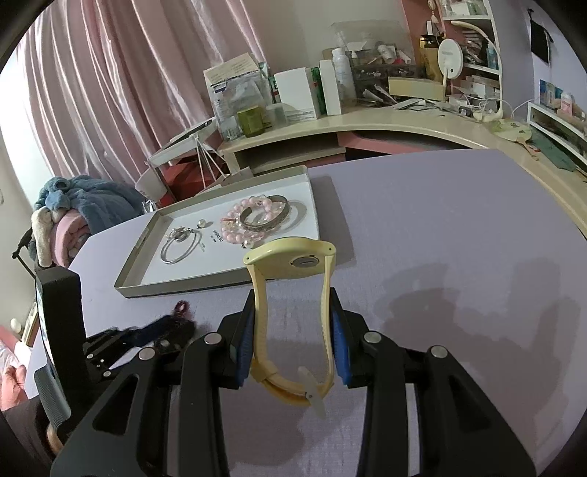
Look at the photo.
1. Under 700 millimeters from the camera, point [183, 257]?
Yes.
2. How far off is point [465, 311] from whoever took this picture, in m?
About 0.143 meters.
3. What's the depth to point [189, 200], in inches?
About 14.7 inches.
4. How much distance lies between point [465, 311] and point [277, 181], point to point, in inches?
About 12.2 inches.
